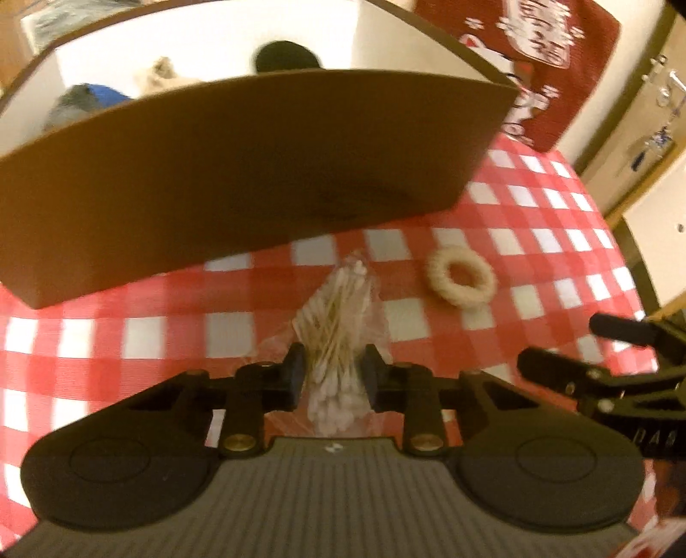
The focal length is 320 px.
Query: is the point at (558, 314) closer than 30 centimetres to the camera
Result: Yes
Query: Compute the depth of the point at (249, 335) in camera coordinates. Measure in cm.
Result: About 17.9 centimetres
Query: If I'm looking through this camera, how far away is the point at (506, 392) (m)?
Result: About 0.078 metres
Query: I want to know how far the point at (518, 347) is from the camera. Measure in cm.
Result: About 19.5 centimetres
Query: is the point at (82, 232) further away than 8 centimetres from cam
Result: Yes
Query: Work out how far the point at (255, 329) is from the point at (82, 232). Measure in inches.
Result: About 4.5 inches
